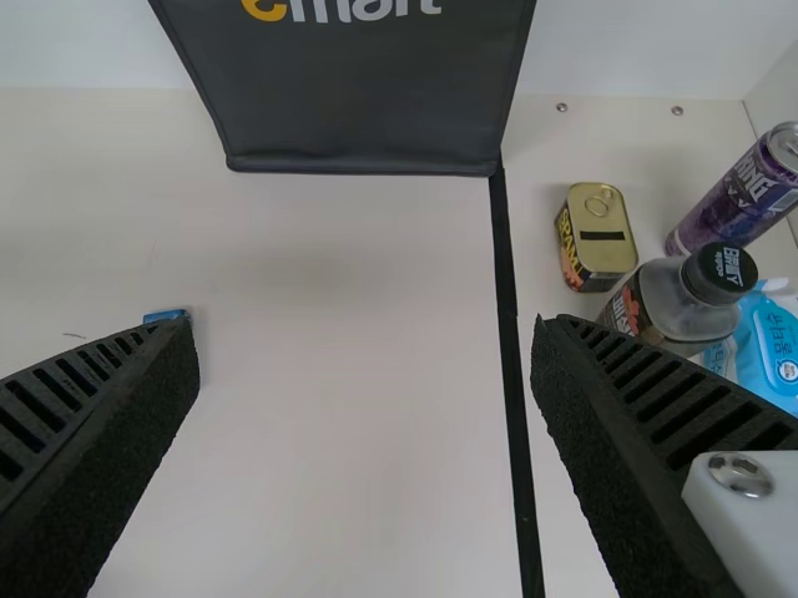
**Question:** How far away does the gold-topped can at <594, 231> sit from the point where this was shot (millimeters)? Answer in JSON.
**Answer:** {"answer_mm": 468}

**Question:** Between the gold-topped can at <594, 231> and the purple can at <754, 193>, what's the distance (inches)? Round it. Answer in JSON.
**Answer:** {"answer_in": 5}

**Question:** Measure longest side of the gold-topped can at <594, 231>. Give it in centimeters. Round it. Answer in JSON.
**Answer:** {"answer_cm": 11}

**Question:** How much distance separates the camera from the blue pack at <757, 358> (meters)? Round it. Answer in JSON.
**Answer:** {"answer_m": 0.38}

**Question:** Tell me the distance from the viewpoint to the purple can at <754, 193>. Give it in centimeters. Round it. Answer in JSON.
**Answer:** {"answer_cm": 40}

